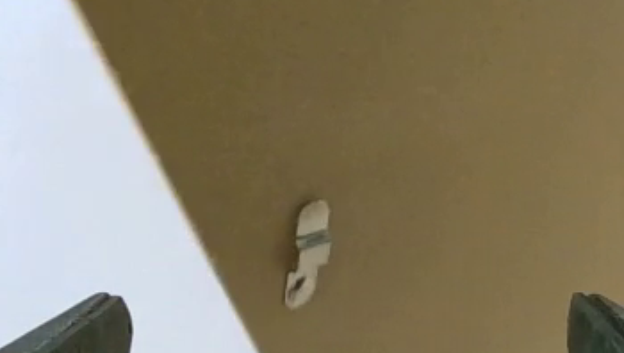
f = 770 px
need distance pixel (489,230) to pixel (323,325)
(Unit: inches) around 2.2 in
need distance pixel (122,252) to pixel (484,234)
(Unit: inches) around 19.0 in
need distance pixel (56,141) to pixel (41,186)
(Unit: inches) around 1.4 in
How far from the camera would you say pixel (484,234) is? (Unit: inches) around 7.6 in
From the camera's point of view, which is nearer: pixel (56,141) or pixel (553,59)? pixel (553,59)
